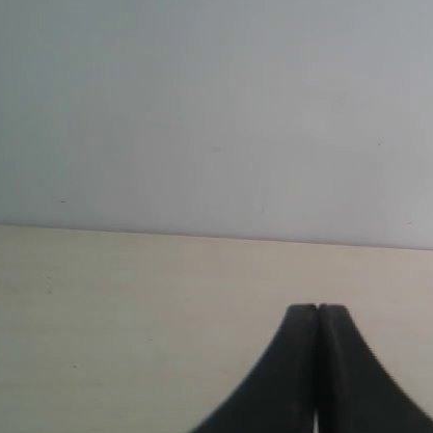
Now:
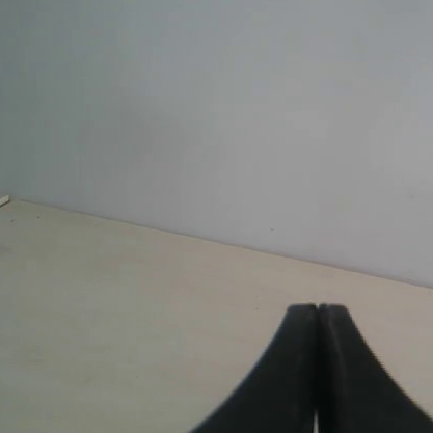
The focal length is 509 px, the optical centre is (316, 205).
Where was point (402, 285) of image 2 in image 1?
[219, 241]
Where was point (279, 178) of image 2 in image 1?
[63, 144]
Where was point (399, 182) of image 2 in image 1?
[201, 137]
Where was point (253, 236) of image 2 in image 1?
[43, 213]
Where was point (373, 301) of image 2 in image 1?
[189, 262]
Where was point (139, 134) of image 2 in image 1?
out of view
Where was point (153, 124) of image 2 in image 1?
out of view
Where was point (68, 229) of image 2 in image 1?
out of view
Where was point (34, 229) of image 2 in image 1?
out of view
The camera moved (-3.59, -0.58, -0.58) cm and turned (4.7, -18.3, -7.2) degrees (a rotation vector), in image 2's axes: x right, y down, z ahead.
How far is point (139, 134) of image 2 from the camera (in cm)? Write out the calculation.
Match in image 1: out of view, so can't triangulate
Depth ~ 67.6 cm
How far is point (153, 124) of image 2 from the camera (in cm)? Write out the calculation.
Match in image 1: out of view, so can't triangulate
Depth ~ 67.0 cm
